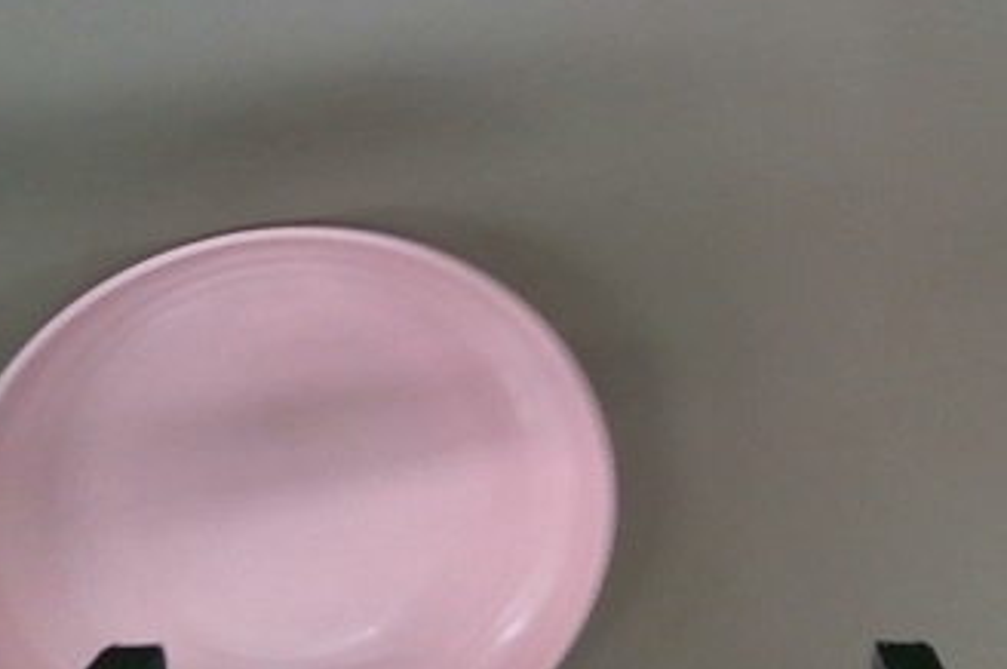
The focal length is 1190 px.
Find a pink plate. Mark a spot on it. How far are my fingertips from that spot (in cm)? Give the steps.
Where the fingertips would meet: pixel (524, 668), depth ≈ 16.4 cm
Pink plate: pixel (299, 458), depth ≈ 38.4 cm
Ahead = object depth − fingertip depth = 38.4 − 16.4 = 22.0 cm
Right of the fingertips ≈ -8.7 cm
Down from the fingertips ≈ 1.5 cm
Straight-line distance = √(ahead² + right² + down²) = √(22.0² + (-8.7)² + 1.5²) = 23.7 cm
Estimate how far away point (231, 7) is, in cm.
34.8
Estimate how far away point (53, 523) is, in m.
0.367
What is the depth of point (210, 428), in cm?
37.4
